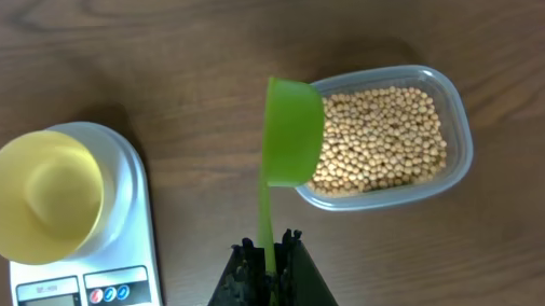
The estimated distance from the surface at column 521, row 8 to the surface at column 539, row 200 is 8.5 inches.
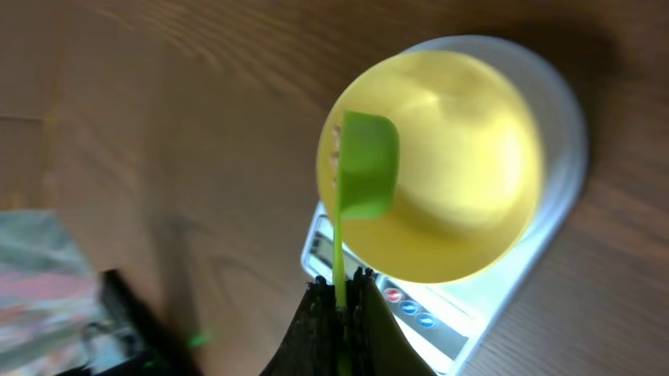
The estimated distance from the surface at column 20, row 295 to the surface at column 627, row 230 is 46.3 inches.
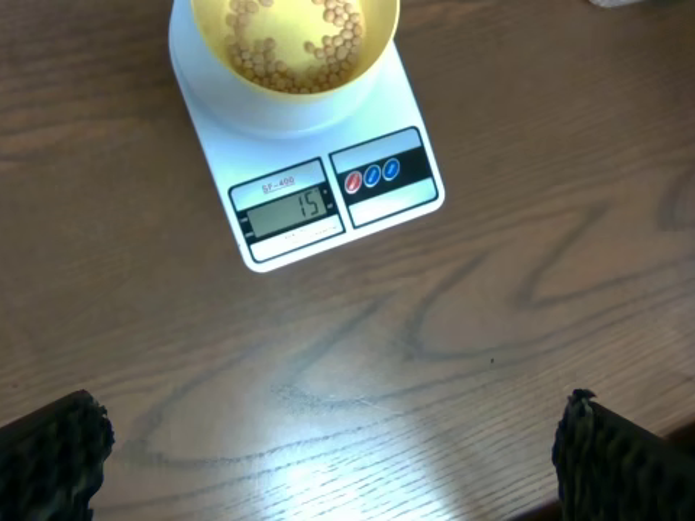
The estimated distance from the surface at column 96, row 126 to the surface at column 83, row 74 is 1.5 inches.
